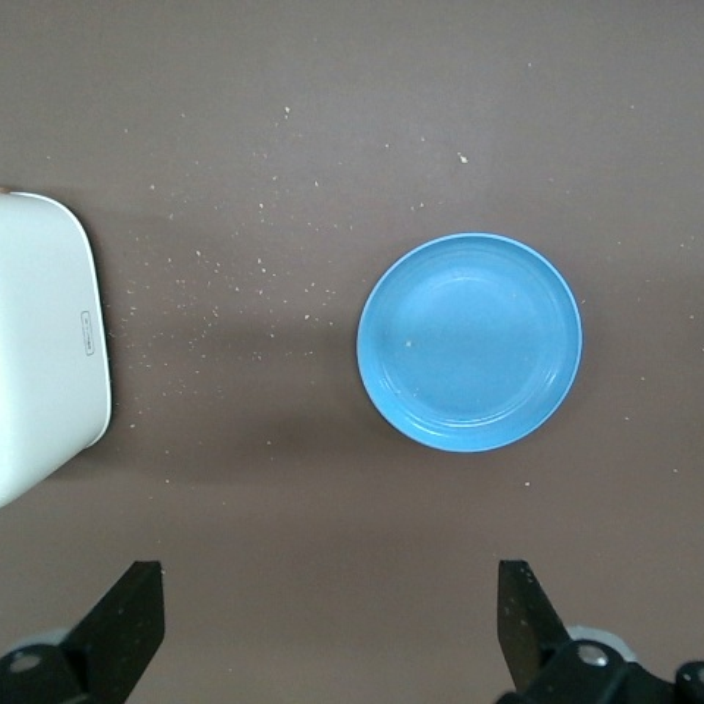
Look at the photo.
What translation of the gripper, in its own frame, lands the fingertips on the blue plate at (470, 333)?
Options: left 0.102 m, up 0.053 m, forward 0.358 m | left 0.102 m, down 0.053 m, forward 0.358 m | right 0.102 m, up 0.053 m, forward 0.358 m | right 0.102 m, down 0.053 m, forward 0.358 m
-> right 0.102 m, up 0.053 m, forward 0.358 m
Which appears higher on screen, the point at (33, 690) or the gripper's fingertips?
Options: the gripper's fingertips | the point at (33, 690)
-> the gripper's fingertips
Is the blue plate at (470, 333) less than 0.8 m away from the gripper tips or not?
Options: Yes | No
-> Yes
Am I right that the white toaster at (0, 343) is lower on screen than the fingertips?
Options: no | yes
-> no
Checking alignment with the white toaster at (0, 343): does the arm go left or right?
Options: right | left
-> left
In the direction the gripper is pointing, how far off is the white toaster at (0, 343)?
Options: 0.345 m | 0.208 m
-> 0.208 m
